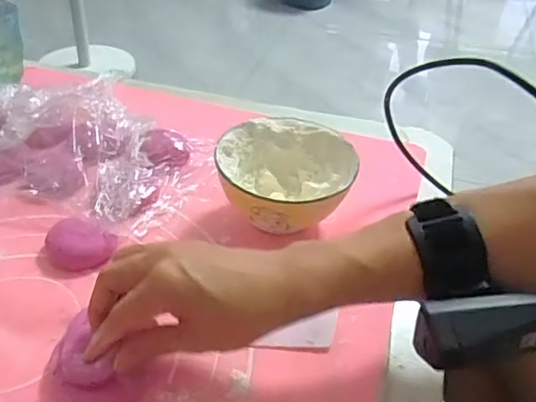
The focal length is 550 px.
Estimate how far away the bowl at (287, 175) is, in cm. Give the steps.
Edges: (214, 162), (360, 162)
Real size ≈ 12.3 cm
Apparent size = 360 − 214 = 146 px
Depth = focal length × real size ÷ apparent size = 550 × 12.3 ÷ 146 = 46.3 cm
